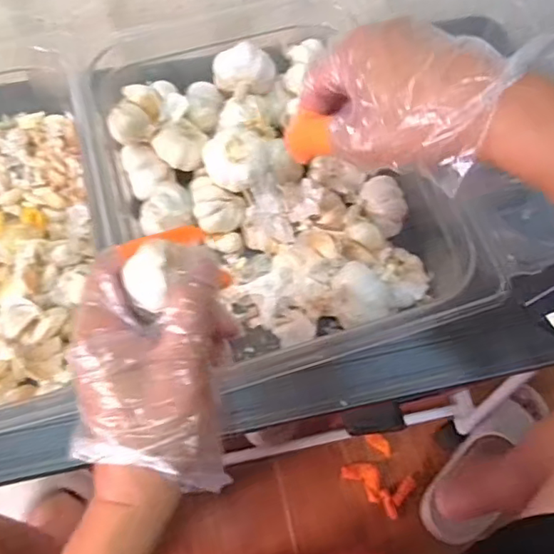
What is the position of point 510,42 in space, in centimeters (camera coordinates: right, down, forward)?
(26.0, -26.1, 60.9)

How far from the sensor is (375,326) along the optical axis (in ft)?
1.402

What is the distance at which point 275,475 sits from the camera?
89.0 cm

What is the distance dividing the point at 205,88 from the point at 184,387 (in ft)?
1.055

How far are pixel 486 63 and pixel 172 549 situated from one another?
2.659 feet

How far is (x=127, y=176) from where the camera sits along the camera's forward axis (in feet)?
1.546

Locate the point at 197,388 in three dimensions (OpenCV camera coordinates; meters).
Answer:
(-0.041, 0.057, 0.283)

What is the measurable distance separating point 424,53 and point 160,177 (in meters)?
0.270

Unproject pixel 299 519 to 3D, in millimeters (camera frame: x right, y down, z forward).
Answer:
(35, 378, 868)

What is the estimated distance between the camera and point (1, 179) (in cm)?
48.7

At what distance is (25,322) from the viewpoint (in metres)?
0.419

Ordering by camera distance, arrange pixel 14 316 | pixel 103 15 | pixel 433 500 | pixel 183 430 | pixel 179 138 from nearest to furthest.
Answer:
pixel 183 430
pixel 14 316
pixel 179 138
pixel 103 15
pixel 433 500

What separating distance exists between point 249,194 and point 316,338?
13.3 centimetres

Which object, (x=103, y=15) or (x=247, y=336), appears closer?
(x=247, y=336)

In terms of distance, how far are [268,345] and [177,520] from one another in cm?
52.2

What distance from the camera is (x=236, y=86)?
0.487m

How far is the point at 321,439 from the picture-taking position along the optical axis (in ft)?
2.598

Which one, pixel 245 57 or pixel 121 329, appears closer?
pixel 121 329

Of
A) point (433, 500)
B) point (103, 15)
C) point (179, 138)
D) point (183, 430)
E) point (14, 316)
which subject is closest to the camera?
point (183, 430)

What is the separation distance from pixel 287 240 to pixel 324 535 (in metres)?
0.578

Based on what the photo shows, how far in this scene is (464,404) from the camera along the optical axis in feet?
2.795

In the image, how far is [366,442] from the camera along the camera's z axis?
91.1cm

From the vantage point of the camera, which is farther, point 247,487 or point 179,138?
point 247,487
